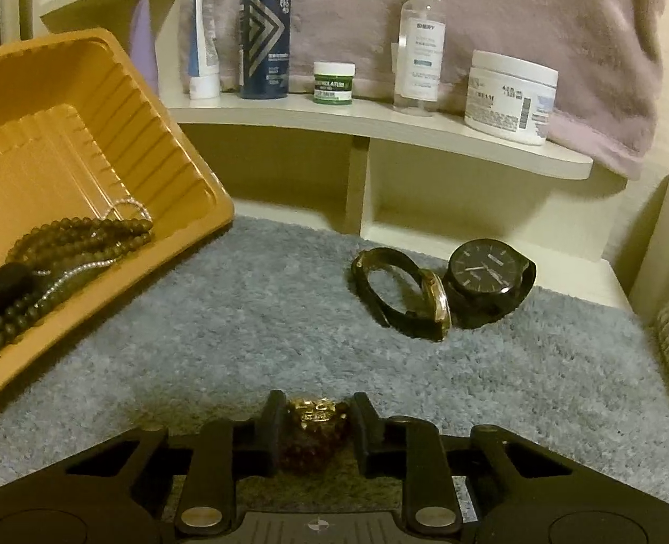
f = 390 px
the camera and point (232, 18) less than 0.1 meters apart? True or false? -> false
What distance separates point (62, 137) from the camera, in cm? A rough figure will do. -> Looks like 26 centimeters.
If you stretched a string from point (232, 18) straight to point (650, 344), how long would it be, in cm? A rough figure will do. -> About 43 centimeters, straight-line.
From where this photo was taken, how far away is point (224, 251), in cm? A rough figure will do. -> Close to 28 centimeters.
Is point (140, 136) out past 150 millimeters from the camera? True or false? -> true
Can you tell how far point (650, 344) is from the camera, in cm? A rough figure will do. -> Approximately 22 centimeters.
